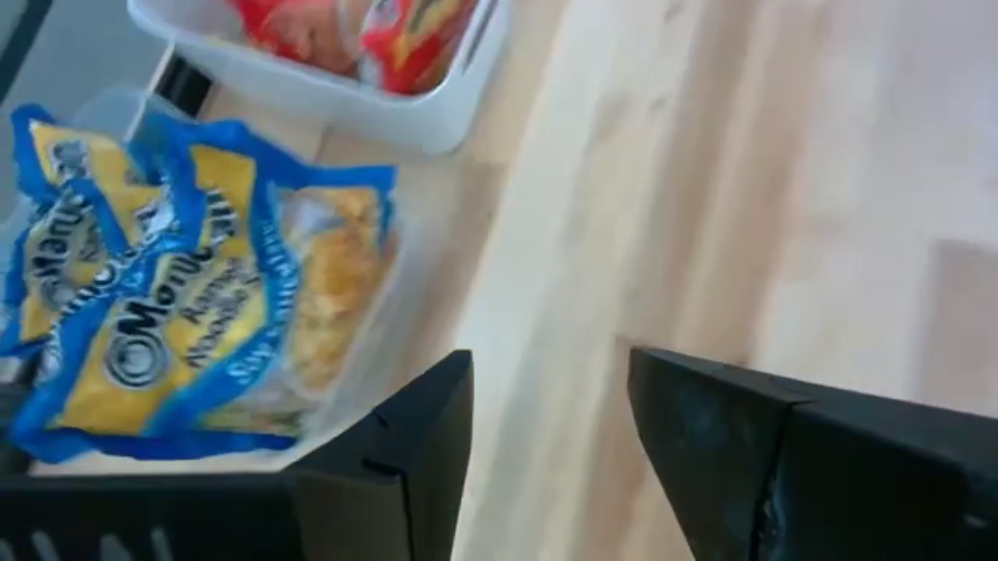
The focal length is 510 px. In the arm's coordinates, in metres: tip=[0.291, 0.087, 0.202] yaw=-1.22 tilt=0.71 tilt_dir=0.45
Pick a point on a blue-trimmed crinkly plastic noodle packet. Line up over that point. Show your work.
Blue-trimmed crinkly plastic noodle packet: pixel (175, 349)
Going straight down, the gripper lands at: (550, 437)
Offset right in the picture ≈ -0.141 m
Offset up in the picture ≈ 0.023 m
Picture right, in the arm's axes = (cos(yaw), sin(yaw)) = (cos(-1.22), sin(-1.22)) = (0.344, -0.939)
Picture up, in the arm's axes = (-sin(yaw), cos(yaw)) = (0.939, 0.344)
Move = offset right × picture right + offset up × picture up = -0.141 × (0.344, -0.939) + 0.023 × (0.939, 0.344) = (-0.027, 0.140) m
Goal = tip + move = (0.291, 0.087) + (-0.027, 0.140) = (0.264, 0.227) m
Length of the move = √((-0.027)² + 0.140²) = 0.143 m
Lined up before the move (within 0.02 m)? 0.143 ≥ 0.02, so no
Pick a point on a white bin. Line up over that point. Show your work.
White bin: pixel (421, 123)
Going straight down, the gripper lands at: (550, 437)
Offset right in the picture ≈ -0.067 m
Offset up in the picture ≈ 0.165 m
Picture right, in the arm's axes = (cos(yaw), sin(yaw)) = (cos(-1.22), sin(-1.22)) = (0.344, -0.939)
Picture up, in the arm's axes = (-sin(yaw), cos(yaw)) = (0.939, 0.344)
Move = offset right × picture right + offset up × picture up = -0.067 × (0.344, -0.939) + 0.165 × (0.939, 0.344) = (0.132, 0.120) m
Goal = tip + move = (0.291, 0.087) + (0.132, 0.120) = (0.423, 0.207) m
Length of the move = √(0.132² + 0.120²) = 0.178 m
Lined up before the move (within 0.02 m)? 0.178 ≥ 0.02, so no
